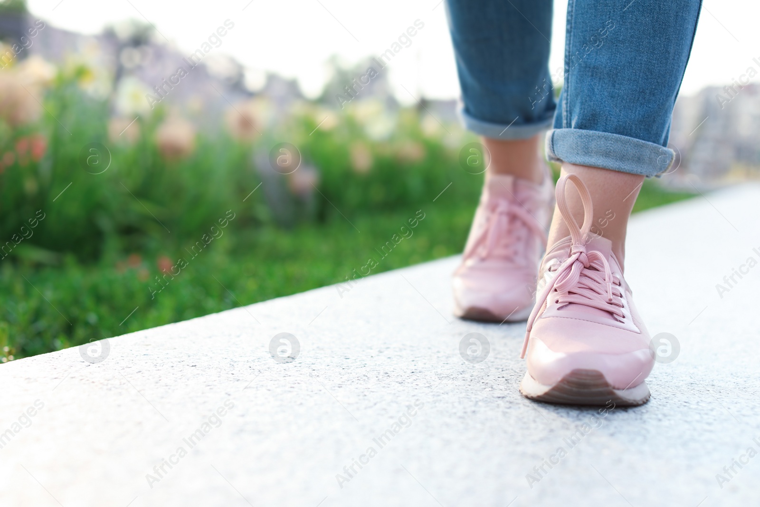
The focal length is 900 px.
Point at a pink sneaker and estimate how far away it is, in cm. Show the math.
Pixel: (584, 322)
Edge pixels: (570, 174), (593, 404)
Span in the image = sqrt((593 - 570)**2 + (404 - 174)**2) = 231 px
Physical span ~ 18.1 cm
Distance = focal length * physical span / span in the image = 900 * 18.1 / 231 = 70.5 cm
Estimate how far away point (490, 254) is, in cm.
96.1
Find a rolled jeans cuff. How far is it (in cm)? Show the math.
Pixel: (607, 151)
Edge pixels: (546, 142), (672, 160)
Span in the image = sqrt((672 - 546)**2 + (160 - 142)**2) = 127 px
Physical span ~ 10.2 cm
Distance = focal length * physical span / span in the image = 900 * 10.2 / 127 = 72.3 cm
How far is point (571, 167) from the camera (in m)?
0.739
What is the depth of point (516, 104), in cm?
96.2
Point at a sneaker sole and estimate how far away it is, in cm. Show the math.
Pixel: (584, 391)
Edge pixels: (520, 386), (649, 394)
Span in the image = sqrt((649 - 520)**2 + (394 - 386)**2) = 129 px
Physical span ~ 9.7 cm
Distance = focal length * physical span / span in the image = 900 * 9.7 / 129 = 67.7 cm
